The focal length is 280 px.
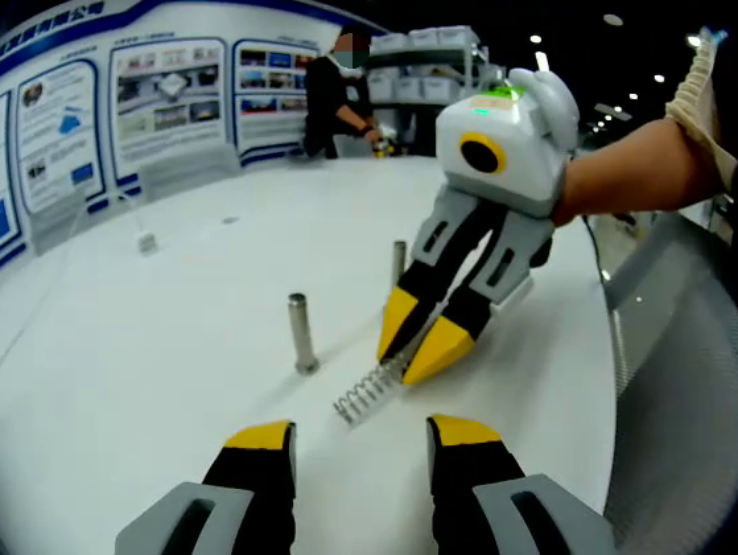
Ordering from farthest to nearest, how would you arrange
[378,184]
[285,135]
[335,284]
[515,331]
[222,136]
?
[285,135] > [222,136] > [378,184] > [335,284] > [515,331]

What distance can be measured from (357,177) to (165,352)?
2.479 feet

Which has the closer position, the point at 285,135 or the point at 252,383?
the point at 252,383

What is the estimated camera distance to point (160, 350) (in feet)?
0.593

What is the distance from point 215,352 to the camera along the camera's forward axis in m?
0.188

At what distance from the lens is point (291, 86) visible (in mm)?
2069

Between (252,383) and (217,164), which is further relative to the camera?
(217,164)

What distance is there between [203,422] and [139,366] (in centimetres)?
9.1

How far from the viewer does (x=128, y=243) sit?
398mm

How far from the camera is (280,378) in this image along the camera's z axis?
6.77 inches

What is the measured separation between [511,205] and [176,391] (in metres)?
0.253

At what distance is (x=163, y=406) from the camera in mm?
136

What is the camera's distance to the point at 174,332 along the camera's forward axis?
20.2 centimetres

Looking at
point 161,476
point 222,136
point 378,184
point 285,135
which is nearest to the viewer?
point 161,476

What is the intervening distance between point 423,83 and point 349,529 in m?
2.971

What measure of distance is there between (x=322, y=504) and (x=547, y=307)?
0.877ft

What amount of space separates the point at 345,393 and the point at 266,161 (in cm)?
248.9

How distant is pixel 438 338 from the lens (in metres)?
0.149

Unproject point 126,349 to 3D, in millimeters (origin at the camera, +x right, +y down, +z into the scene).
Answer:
(-217, 62, 174)

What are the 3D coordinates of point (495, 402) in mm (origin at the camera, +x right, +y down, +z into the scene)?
(83, 80, 156)

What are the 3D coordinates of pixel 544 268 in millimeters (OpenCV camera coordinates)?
(238, -14, 327)

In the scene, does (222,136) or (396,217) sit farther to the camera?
(222,136)

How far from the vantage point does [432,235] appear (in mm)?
180
